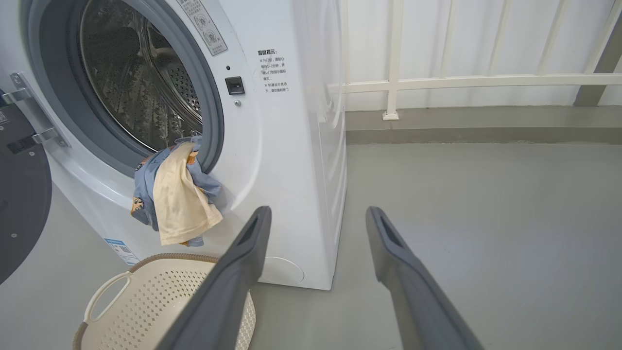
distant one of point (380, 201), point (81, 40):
point (380, 201)
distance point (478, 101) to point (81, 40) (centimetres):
131.6
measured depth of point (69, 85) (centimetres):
37.5
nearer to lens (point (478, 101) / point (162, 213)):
point (162, 213)
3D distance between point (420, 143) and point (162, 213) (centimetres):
94.0
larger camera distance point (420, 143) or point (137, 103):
point (420, 143)
